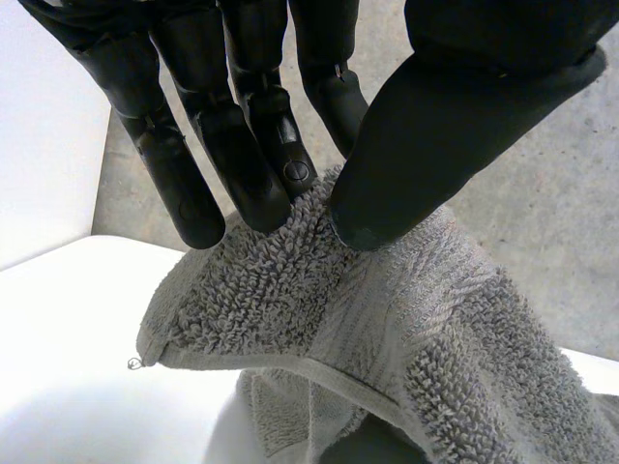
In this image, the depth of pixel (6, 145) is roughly four hundred three millimetres.
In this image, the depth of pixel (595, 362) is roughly six hundred ninety-eight millimetres.
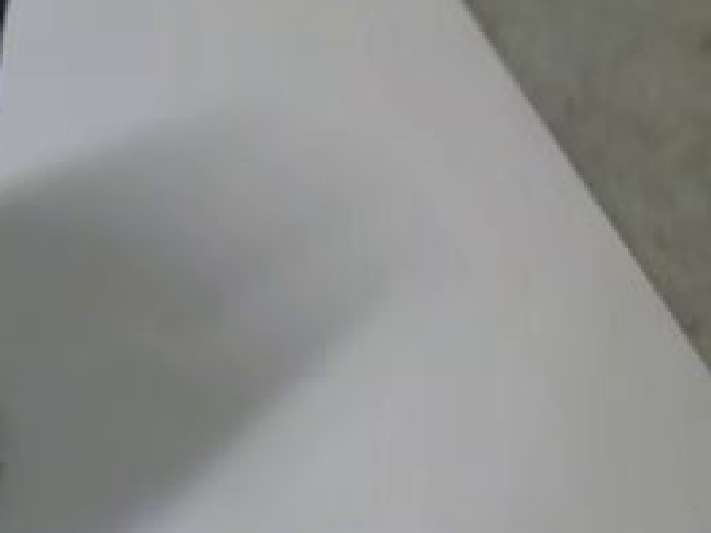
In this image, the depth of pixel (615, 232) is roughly six hundred eight millimetres.
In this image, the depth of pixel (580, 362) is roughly four hundred ninety-five millimetres.
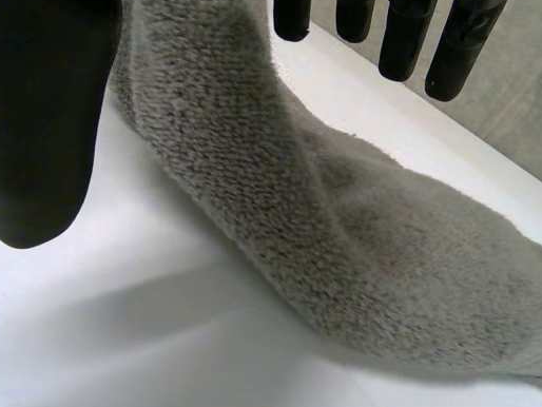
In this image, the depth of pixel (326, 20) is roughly seven hundred ninety millimetres.
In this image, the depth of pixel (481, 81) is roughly six hundred sixteen millimetres.
